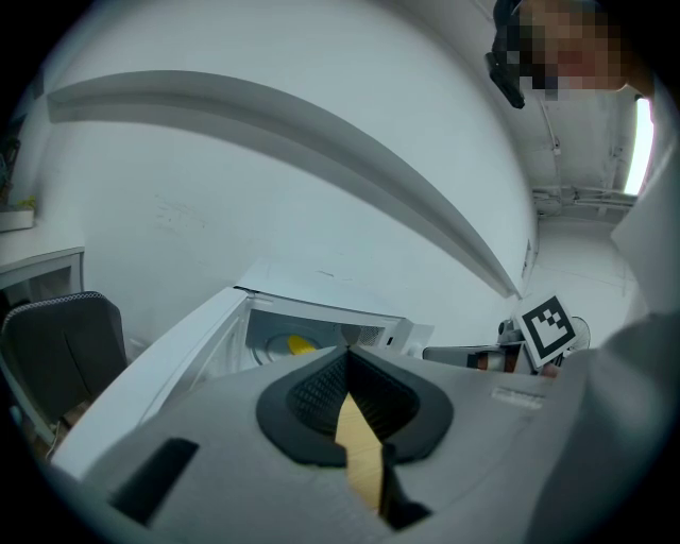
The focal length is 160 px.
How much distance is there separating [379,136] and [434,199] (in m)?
0.395

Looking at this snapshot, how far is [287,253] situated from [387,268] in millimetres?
463

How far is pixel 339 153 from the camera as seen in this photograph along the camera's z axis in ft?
1.857

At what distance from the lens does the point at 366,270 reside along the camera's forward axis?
720 millimetres

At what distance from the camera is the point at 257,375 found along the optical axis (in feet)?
0.221

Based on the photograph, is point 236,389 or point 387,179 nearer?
point 236,389

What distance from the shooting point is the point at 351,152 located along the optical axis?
22.25 inches

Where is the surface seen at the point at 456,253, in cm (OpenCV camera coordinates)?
(77.3, -12.1, 95.2)

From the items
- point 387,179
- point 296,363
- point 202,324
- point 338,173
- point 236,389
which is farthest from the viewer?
point 387,179

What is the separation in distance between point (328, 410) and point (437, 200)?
84.9 centimetres

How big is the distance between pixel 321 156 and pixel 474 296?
5.167 feet

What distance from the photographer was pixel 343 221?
63.5cm

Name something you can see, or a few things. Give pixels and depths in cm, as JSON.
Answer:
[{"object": "corn", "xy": [300, 343], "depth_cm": 41.1}]

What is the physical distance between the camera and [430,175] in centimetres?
55.6

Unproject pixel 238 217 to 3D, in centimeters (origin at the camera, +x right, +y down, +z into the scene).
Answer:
(-36.4, -19.0, 49.1)

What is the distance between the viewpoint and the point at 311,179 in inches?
21.81

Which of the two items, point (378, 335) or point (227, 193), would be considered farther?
point (227, 193)

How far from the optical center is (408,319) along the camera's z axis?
35.4 cm
